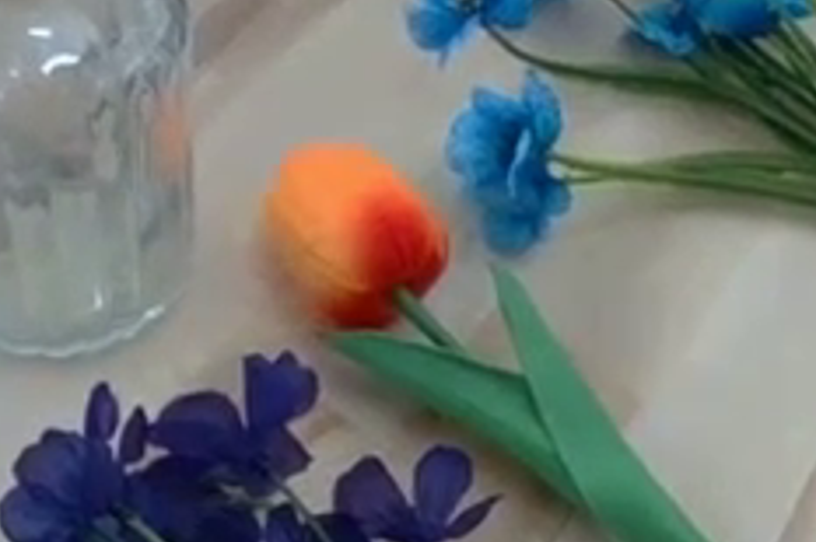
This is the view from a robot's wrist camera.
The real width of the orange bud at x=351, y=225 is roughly 4 centimeters.
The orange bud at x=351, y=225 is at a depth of 25 centimeters.
